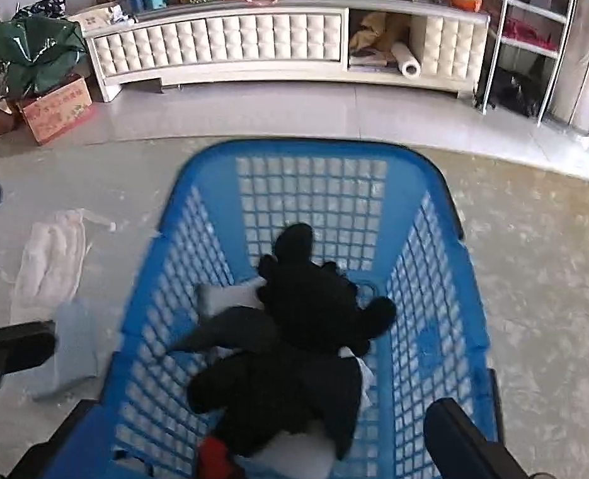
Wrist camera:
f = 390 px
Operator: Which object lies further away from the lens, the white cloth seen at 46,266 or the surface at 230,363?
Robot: white cloth seen at 46,266
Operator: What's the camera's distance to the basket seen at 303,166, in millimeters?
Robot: 295
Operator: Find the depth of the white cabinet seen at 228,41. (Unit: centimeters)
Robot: 143.4
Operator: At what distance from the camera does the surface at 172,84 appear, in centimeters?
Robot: 159.0
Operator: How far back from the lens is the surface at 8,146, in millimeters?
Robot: 1501
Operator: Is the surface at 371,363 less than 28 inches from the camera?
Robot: yes
